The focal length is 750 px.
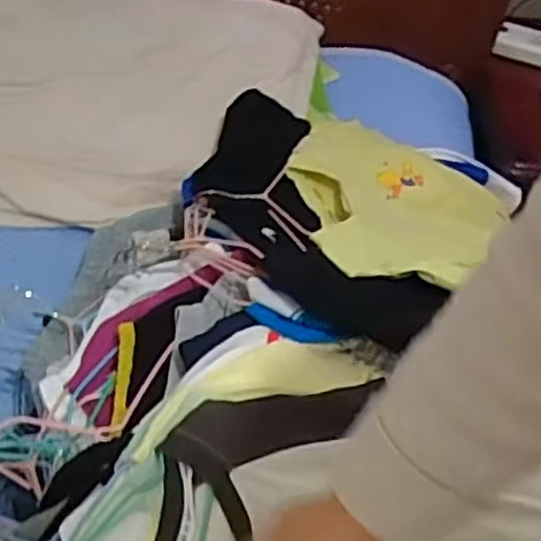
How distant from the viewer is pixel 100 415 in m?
0.665

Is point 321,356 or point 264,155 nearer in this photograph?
point 321,356

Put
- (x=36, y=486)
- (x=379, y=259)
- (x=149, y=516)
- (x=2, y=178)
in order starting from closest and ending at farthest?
1. (x=149, y=516)
2. (x=36, y=486)
3. (x=379, y=259)
4. (x=2, y=178)

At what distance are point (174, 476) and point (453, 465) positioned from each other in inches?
9.30

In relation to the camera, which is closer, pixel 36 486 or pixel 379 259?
pixel 36 486

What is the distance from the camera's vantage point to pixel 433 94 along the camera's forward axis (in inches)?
45.29

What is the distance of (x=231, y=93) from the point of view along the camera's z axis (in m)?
0.973

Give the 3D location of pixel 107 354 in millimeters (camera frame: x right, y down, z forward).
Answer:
(-155, 80, 704)

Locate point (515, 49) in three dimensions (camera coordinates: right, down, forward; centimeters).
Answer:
(37.4, -33.9, 118.7)

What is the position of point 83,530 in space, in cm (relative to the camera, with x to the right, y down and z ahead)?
(-14.4, 19.9, 56.5)

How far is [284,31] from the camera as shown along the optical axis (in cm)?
103.5

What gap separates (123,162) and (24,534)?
1.566 ft

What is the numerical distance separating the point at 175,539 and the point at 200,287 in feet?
0.867

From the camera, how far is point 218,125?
955 mm

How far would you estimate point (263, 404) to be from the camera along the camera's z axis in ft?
2.006

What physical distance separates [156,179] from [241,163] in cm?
10.8

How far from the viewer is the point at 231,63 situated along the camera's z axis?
3.233 ft

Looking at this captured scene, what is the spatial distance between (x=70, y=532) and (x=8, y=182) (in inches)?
18.90

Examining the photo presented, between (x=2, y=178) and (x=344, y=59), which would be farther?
(x=344, y=59)

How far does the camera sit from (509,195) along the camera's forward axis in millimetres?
1105

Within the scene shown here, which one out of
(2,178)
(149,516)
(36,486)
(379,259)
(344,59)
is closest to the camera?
(149,516)

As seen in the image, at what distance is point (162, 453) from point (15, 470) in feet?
0.479

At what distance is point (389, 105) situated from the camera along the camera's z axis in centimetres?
114.0
